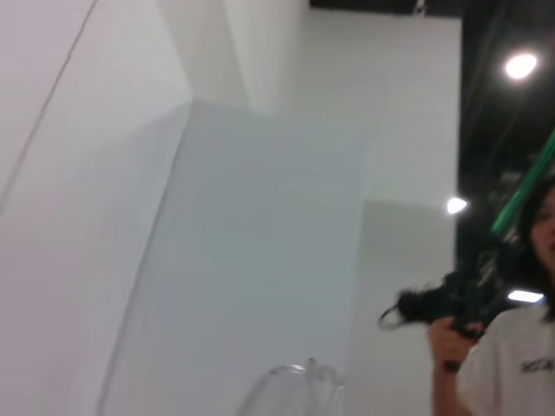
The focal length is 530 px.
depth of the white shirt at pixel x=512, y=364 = 45 inches.
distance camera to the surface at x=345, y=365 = 36 inches.
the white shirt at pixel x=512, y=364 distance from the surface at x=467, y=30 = 110 inches.
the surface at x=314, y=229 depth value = 41 inches.
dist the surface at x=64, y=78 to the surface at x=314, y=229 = 21 inches.
